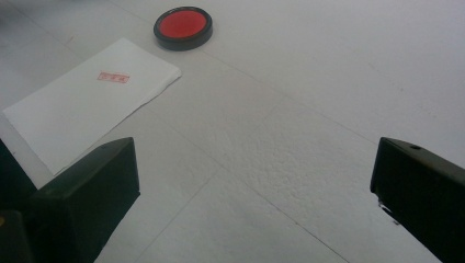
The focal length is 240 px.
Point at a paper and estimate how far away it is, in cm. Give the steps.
Pixel: (90, 102)
Edges: (28, 143), (152, 54)
Span in pixels = √((152 − 28)² + (143 − 54)²) = 153 px
Physical span ≈ 14.6 cm
Distance from the camera = focal length × physical span ÷ span in pixels = 240 × 14.6 ÷ 153 = 22.9 cm
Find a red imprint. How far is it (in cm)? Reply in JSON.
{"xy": [113, 78], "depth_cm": 25.2}
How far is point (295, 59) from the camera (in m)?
0.249
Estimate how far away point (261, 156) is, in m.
0.192
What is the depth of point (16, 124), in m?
0.227
